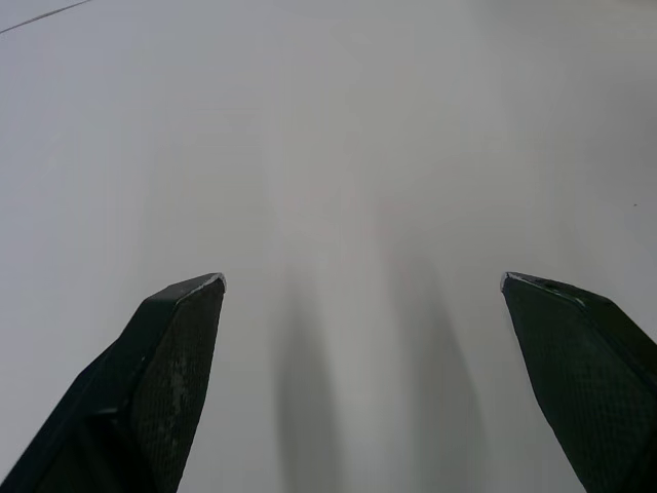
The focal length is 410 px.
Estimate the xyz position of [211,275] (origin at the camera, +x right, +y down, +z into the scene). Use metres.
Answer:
(-0.028, 0.007, 0.095)

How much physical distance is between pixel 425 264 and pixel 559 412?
0.198ft

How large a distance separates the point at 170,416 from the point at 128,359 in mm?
13

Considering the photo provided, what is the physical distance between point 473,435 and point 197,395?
72 millimetres

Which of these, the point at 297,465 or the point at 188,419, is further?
the point at 297,465

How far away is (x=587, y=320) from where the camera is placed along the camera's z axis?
0.228ft

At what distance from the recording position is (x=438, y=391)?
113 mm

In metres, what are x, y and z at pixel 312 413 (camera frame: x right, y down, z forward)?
(-0.005, 0.048, 0.117)

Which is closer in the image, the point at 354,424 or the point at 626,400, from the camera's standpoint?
the point at 626,400

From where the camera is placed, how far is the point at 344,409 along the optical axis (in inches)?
4.58

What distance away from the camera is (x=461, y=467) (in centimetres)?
10.3

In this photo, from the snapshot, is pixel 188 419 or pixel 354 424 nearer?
pixel 188 419

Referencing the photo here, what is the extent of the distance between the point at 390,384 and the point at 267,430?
0.125 ft

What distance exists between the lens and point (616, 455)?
0.063 metres

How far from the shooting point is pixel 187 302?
7.6 cm

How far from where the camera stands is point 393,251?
133 millimetres

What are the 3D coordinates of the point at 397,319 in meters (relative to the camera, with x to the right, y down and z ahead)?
(0.021, 0.022, 0.124)

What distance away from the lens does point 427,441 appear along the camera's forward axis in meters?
0.108

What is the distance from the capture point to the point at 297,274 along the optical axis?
13.7 centimetres

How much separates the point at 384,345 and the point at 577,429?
0.190ft
